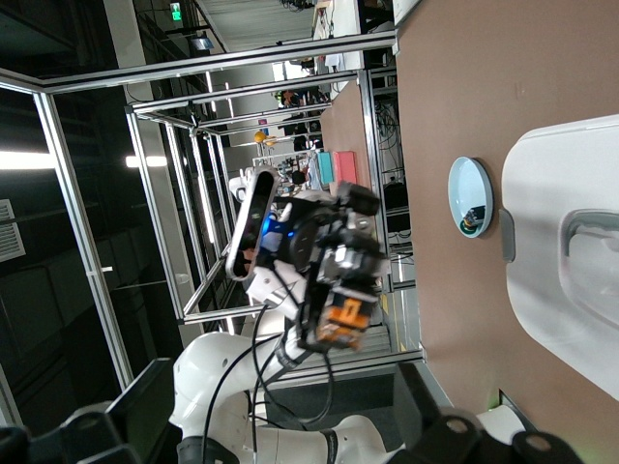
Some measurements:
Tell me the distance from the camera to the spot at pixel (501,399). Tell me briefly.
Looks like 86 centimeters.

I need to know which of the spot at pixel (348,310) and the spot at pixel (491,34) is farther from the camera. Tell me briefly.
The spot at pixel (491,34), by depth.

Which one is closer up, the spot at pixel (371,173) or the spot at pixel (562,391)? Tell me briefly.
Looks like the spot at pixel (562,391).

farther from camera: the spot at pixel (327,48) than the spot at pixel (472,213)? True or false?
true

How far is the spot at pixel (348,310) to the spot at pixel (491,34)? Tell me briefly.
About 62 centimeters.

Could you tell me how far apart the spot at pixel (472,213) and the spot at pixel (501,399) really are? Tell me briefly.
Just about 44 centimeters.

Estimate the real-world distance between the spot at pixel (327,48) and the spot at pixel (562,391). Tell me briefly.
Roughly 115 centimeters in a straight line.

